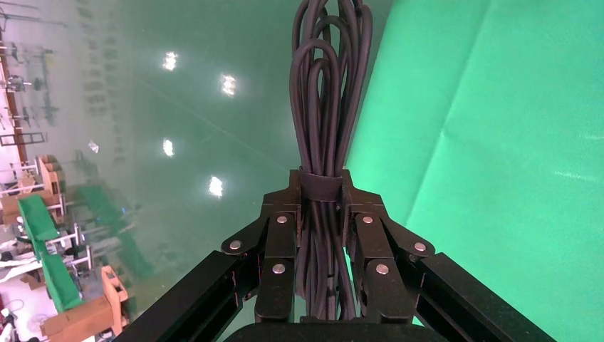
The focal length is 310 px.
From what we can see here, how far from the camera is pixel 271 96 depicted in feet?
1.77

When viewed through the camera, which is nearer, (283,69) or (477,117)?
(477,117)

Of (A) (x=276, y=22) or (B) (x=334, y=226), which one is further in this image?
(A) (x=276, y=22)

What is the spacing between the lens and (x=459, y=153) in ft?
1.10

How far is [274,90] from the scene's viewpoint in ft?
1.73

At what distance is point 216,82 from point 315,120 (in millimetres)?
545

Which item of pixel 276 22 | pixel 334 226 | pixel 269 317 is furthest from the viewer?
pixel 276 22

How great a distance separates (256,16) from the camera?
515mm

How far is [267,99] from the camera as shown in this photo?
0.55m

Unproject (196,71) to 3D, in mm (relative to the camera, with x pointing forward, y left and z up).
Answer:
(669, 231, 224)

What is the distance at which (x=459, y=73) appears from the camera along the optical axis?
32.2 cm

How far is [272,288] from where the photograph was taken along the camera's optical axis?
0.09 metres

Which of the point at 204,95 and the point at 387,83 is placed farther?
the point at 204,95

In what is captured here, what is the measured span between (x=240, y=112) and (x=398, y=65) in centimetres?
33.7

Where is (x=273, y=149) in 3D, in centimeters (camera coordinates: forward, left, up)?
(56.6, 5.3, 4.5)

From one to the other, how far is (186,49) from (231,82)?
169mm

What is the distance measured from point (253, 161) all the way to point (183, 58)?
0.30 metres

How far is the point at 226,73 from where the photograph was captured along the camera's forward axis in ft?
1.97

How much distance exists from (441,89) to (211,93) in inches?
18.51

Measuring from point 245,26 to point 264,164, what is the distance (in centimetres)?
24.6

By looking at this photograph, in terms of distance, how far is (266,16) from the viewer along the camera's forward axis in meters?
0.50

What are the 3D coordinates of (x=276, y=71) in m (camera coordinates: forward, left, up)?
(0.517, 0.045, 0.172)

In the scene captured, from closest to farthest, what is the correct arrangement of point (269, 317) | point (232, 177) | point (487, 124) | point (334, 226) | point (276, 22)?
1. point (269, 317)
2. point (334, 226)
3. point (487, 124)
4. point (276, 22)
5. point (232, 177)
